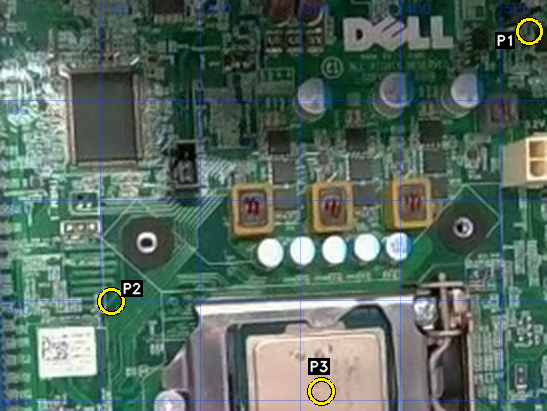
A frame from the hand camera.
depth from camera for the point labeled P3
About 18.0 cm.
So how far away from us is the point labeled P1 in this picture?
About 20.2 cm.
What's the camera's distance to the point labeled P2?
About 18.1 cm.
